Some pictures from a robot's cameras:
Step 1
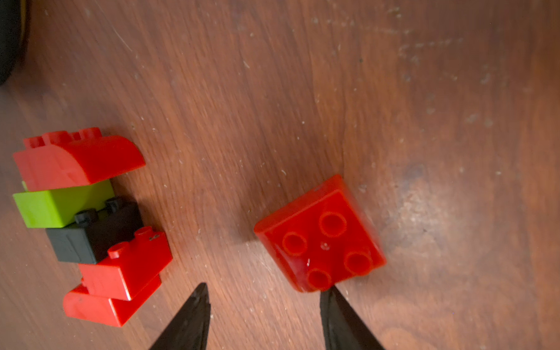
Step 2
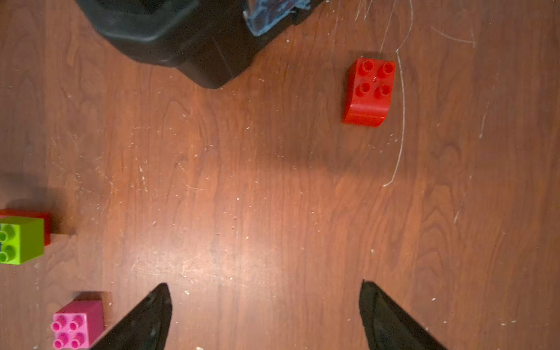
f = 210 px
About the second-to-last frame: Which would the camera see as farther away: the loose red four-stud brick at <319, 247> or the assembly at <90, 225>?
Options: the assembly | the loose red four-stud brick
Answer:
the assembly
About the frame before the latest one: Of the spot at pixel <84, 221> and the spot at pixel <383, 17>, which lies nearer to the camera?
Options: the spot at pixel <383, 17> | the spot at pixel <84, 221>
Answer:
the spot at pixel <383, 17>
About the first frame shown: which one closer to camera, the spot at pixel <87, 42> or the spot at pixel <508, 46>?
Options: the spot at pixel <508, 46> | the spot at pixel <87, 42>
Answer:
the spot at pixel <508, 46>
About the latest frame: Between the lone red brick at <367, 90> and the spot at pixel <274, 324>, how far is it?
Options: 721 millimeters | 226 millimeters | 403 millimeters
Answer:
226 millimeters
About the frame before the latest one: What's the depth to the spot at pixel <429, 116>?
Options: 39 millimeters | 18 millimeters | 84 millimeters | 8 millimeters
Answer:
84 millimeters
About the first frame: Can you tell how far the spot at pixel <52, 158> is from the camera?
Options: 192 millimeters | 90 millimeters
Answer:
90 millimeters
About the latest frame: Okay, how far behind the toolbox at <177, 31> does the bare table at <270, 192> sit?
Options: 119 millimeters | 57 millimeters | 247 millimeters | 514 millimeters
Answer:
119 millimeters
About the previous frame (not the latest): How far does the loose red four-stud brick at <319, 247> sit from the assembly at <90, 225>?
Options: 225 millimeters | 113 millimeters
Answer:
113 millimeters
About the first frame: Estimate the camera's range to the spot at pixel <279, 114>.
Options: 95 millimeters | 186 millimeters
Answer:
95 millimeters
